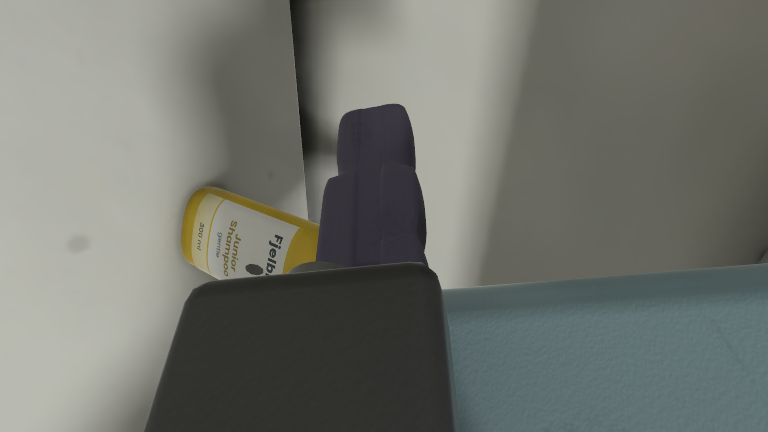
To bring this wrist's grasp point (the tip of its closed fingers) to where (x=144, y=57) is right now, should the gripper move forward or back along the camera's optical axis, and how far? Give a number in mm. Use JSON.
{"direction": "forward", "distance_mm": 136}

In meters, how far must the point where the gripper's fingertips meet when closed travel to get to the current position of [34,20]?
0.231

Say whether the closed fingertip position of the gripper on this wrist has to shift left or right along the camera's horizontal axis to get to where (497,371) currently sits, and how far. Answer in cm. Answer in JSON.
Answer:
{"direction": "right", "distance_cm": 1.7}

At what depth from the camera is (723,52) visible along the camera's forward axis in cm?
23.1

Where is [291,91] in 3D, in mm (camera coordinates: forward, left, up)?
(380, 101, 136)

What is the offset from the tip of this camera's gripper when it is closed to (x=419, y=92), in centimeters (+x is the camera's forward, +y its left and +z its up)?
(23.5, -3.7, 9.4)

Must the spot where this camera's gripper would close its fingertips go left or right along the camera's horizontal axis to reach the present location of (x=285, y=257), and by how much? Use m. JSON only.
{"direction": "left", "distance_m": 0.071}

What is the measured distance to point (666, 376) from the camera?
0.045 meters

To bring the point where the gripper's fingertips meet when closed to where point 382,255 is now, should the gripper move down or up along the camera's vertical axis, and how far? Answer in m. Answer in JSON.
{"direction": "down", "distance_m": 0.039}

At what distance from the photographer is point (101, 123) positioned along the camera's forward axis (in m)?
0.239

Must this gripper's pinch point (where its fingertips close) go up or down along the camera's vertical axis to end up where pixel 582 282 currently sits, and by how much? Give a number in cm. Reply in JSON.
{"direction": "down", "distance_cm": 4.1}

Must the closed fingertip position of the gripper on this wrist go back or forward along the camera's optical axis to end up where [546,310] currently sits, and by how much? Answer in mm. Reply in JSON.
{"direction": "back", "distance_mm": 63}

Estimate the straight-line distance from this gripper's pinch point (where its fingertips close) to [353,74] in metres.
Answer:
0.295

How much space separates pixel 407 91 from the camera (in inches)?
14.03

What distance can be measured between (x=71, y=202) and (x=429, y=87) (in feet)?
0.994

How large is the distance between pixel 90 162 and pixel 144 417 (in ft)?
0.818

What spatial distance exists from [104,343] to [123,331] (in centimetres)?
1.4

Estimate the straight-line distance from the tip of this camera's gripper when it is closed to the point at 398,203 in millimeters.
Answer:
41

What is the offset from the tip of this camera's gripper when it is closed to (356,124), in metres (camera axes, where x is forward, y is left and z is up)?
(-0.010, 0.007, -0.002)

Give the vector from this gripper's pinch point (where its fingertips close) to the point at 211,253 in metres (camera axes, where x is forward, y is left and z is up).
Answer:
(0.176, 0.143, -0.062)
